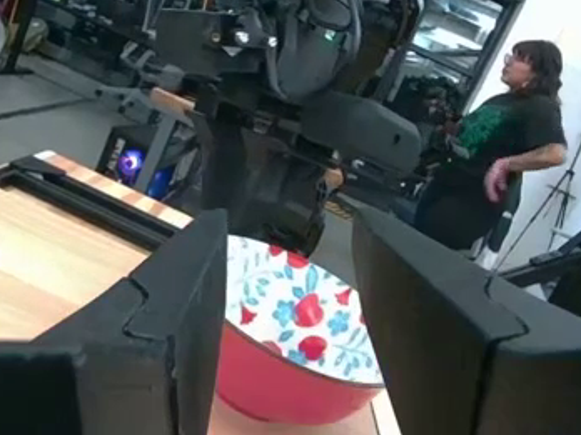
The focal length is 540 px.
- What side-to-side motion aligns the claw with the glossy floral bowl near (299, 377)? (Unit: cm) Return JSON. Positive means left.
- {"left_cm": -1.1}
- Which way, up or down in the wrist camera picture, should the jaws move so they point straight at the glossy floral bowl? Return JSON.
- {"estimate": "down"}
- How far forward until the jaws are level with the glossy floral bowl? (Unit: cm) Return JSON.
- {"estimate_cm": 7.4}
